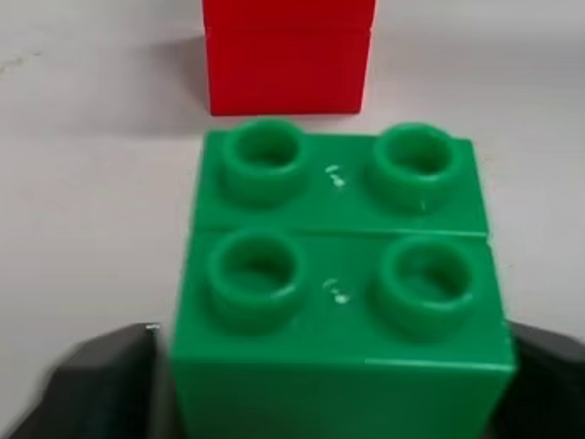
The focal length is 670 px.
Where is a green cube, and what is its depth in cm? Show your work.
Pixel: (345, 359)
Endpoints: (178, 309), (504, 320)
Size in the image = sqrt((504 - 178)^2 + (320 - 309)^2) = 326 px
Real size: about 3.4 cm
Distance = focal length * real size / size in the image = 670 * 3.4 / 326 = 7.0 cm
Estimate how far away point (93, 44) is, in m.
0.151
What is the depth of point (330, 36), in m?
0.121
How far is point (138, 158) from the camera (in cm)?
13.0
